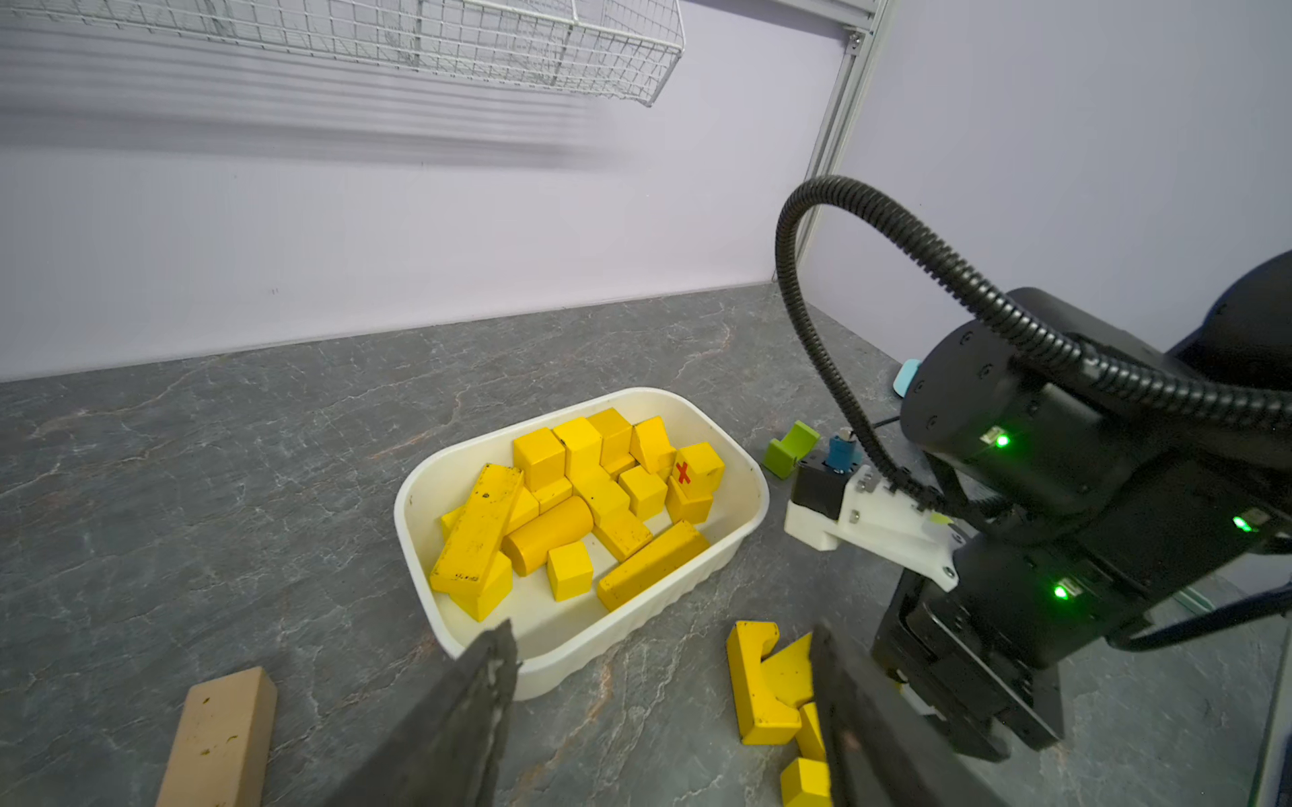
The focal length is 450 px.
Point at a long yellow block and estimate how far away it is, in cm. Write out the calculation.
Pixel: (459, 573)
Endpoints: (450, 594), (510, 467)
Size in pixels = sqrt((510 - 450)**2 + (594 - 467)**2) = 140 px
Physical size ~ 8.9 cm
Distance = focal length * physical size / size in pixels = 450 * 8.9 / 140 = 28.6 cm
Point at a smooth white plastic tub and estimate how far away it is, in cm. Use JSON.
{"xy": [545, 634], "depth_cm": 29.9}
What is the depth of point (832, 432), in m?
0.530
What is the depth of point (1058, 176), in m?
0.558
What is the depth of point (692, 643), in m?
0.315
